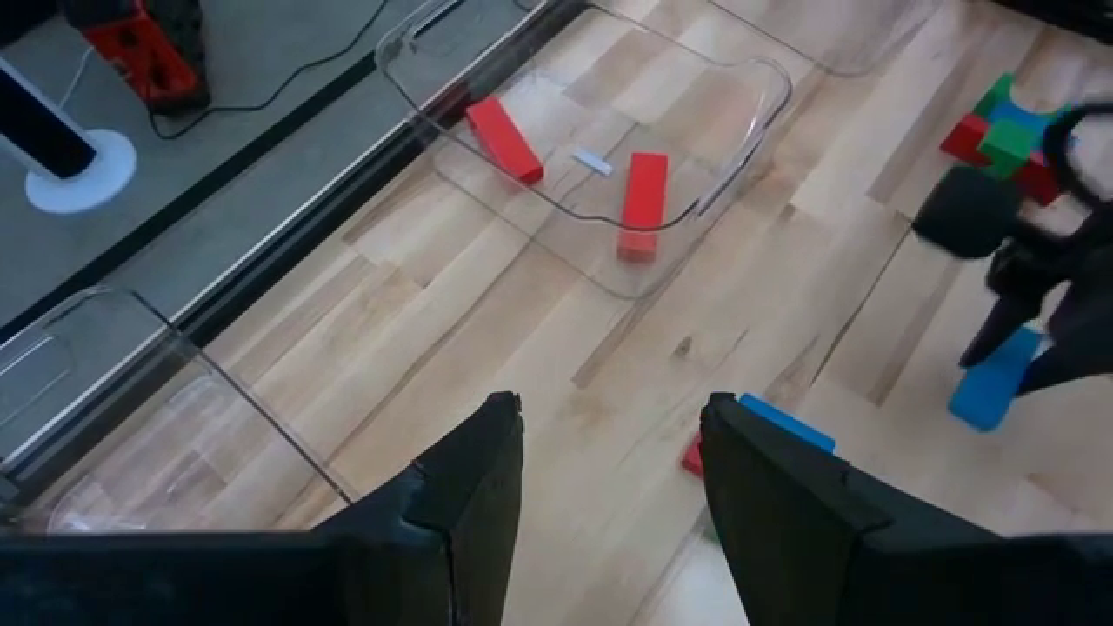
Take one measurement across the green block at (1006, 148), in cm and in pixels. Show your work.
Real size ≈ 3.0 cm
Edge pixels: (986, 136), (1025, 161)
Size in pixels = √((1025 - 986)² + (161 - 136)²) = 46 px
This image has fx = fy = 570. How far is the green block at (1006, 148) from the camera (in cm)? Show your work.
Depth = focal length × real size / size in pixels = 570 × 3.0 / 46 = 37.2 cm
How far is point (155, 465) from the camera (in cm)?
37.4
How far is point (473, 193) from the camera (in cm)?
46.0
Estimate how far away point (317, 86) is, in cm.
171.3
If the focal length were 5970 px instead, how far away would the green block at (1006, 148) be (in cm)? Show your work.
Depth = focal length × real size / size in pixels = 5970 × 3.0 / 46 = 389.3 cm
